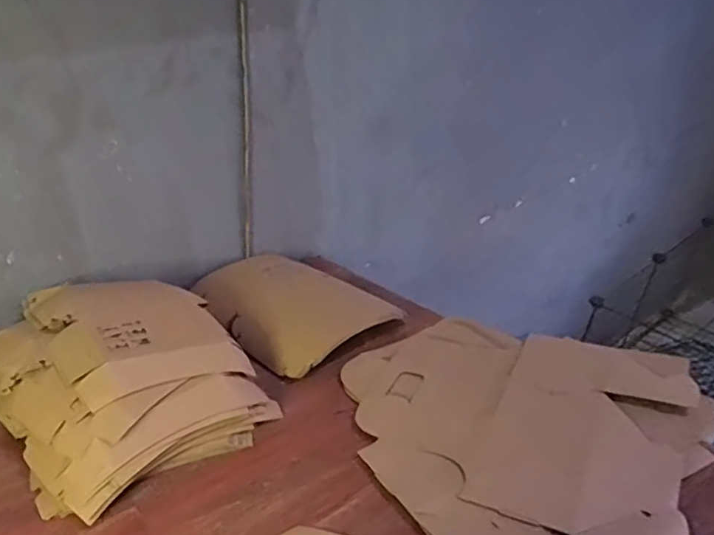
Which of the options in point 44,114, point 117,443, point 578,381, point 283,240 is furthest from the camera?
point 283,240

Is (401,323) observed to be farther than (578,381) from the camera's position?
Yes

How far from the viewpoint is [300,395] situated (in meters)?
0.653

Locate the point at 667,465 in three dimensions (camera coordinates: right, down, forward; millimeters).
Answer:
(268, 174, 518)

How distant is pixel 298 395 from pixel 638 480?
13.53 inches

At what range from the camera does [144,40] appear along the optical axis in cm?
73.6

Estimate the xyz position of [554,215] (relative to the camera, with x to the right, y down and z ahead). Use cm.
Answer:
(50.7, -12.8, 157.1)

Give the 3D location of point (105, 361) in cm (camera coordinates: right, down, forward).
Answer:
(-25.8, 9.7, 55.5)

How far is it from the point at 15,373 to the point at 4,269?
0.605 ft

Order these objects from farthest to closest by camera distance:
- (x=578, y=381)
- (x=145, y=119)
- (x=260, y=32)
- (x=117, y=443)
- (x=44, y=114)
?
(x=260, y=32) > (x=145, y=119) > (x=44, y=114) > (x=578, y=381) > (x=117, y=443)

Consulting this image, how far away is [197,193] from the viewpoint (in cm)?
83.7

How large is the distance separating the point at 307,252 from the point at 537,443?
0.610m

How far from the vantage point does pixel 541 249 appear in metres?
1.614

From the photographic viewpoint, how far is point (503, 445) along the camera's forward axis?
0.536 m

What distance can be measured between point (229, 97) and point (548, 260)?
1099mm

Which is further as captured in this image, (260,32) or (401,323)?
(260,32)

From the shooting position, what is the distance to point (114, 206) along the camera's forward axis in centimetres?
76.5

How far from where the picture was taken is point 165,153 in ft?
2.606

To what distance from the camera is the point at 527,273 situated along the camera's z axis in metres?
1.636

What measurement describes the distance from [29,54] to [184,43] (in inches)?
7.72

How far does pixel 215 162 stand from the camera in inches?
33.00

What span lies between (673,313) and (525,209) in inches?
37.68

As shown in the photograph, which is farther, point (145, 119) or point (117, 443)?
point (145, 119)
